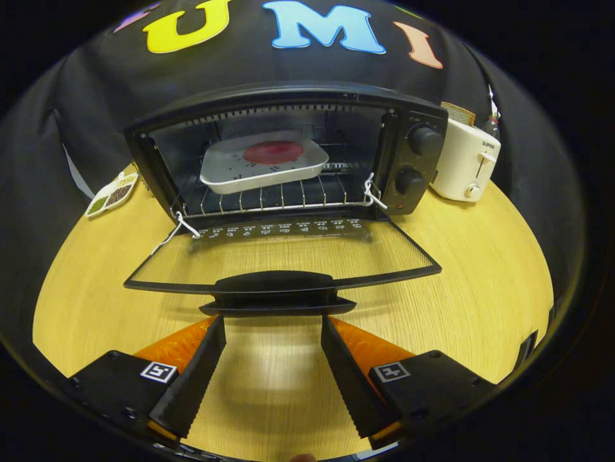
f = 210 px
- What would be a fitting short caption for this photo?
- Robot gripper facing an open toaster oven
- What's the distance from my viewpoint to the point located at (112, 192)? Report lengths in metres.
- 0.355 m
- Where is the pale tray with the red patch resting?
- It is on the wire rack inside the open toaster oven.
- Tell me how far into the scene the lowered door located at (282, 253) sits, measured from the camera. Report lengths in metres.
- 0.248 m
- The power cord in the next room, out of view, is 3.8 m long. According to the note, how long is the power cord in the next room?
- 3.8 m
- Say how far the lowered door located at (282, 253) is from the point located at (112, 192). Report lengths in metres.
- 0.497 m
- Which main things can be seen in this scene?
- Toaster oven, tray, white toaster, table, colourful letters, gripper fingers, dark cloth
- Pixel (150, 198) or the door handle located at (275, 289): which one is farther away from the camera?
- pixel (150, 198)
